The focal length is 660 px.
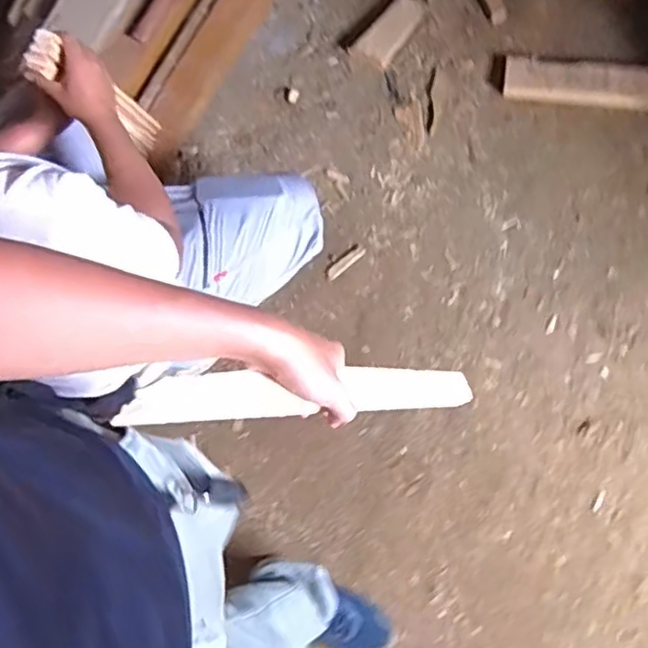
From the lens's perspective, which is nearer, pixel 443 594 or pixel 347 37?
pixel 443 594

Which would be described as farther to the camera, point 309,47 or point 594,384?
point 309,47

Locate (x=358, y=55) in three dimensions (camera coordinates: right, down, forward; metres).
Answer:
(0.087, -0.673, 1.660)

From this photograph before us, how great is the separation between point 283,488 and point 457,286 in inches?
23.44

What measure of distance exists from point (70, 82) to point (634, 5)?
4.597 feet

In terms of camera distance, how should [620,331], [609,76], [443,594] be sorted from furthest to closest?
1. [609,76]
2. [620,331]
3. [443,594]

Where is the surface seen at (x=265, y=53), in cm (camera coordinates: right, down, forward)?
(-14.6, -69.0, 169.5)

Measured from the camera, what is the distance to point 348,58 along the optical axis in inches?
65.55

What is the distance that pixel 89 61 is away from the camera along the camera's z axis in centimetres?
108.4

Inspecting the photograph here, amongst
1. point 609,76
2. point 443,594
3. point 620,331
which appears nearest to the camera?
point 443,594

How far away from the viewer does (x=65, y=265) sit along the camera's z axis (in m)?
0.421

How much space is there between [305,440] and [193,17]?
1012mm

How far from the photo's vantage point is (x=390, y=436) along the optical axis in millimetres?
1416

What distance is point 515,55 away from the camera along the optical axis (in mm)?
1630

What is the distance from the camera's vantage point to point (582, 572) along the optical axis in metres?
1.317

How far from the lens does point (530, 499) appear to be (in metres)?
1.369

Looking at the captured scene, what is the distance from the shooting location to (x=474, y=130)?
5.269 feet

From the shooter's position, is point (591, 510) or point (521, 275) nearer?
point (591, 510)

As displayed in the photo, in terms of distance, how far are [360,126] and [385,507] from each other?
2.986 feet

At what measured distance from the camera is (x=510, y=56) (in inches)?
64.14

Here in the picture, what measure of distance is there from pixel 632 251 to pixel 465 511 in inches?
28.30

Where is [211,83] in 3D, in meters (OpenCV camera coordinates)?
(-0.265, -0.571, 1.588)

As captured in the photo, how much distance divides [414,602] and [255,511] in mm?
371
